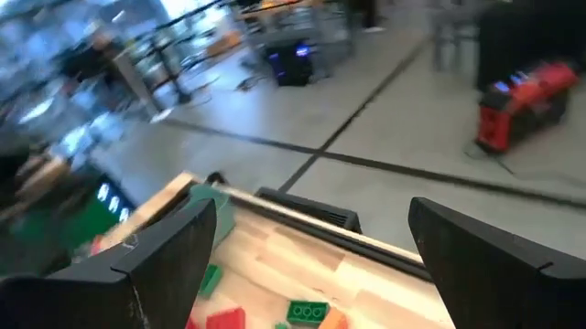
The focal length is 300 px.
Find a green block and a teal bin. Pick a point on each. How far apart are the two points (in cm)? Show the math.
Green block: at (308, 312), depth ≈ 46.1 cm
Teal bin: at (202, 192), depth ≈ 73.4 cm
Gap in the image plane ≈ 29.1 cm
Depth gap = 73.4 - 46.1 = 27.3 cm
Total distance = √(gap in the image plane² + depth gap²) = √(29.1² + 27.3²) = 39.9 cm
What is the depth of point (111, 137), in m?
4.224
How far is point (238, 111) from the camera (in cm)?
347.6
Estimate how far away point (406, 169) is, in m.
1.879
